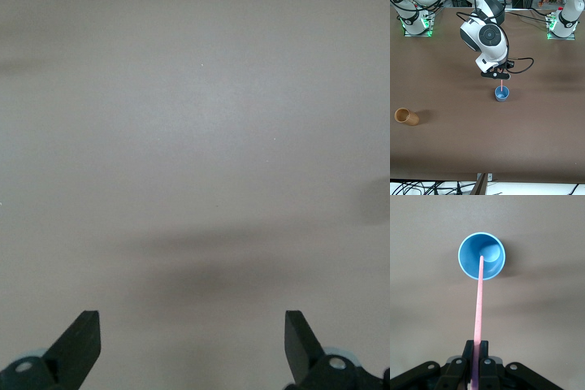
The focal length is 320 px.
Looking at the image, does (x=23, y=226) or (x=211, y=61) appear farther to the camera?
(x=23, y=226)

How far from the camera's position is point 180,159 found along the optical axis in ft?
1.854

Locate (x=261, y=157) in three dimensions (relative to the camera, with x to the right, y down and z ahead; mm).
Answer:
(118, -67, 554)

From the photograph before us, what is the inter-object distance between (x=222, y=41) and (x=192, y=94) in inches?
4.00

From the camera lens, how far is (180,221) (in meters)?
0.580

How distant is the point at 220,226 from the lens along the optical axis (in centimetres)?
57.6

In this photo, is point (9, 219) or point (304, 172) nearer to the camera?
point (304, 172)

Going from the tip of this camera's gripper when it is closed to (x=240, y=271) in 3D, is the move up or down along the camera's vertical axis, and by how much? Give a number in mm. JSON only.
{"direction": "down", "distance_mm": 80}

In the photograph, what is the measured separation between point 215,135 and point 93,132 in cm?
21.8

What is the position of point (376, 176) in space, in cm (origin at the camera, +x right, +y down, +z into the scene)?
(32.4, -3.3, 54.5)

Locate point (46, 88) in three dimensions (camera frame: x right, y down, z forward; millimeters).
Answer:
(-259, -187, 565)

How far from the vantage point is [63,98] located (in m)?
0.565

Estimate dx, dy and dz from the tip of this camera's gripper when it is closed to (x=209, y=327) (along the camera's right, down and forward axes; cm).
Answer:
(2.9, 19.3, 43.9)

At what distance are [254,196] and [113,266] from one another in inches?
11.59

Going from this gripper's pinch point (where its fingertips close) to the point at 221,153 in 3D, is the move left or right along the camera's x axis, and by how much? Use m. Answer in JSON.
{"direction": "right", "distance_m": 0.048}

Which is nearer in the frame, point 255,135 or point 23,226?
point 255,135

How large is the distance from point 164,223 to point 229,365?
1.018 ft

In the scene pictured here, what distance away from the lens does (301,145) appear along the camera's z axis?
0.547 m

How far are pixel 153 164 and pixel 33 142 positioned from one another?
0.725 feet

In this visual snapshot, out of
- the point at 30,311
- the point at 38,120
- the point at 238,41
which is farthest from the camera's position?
the point at 30,311

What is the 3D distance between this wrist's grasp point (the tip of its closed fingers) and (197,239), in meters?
0.419

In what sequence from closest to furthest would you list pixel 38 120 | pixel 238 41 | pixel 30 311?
pixel 238 41 → pixel 38 120 → pixel 30 311

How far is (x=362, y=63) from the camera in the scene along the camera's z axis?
0.522 m

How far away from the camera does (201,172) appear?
22.26 inches

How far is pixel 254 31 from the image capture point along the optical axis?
52.8cm

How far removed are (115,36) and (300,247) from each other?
0.494 metres

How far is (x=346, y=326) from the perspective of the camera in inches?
23.01
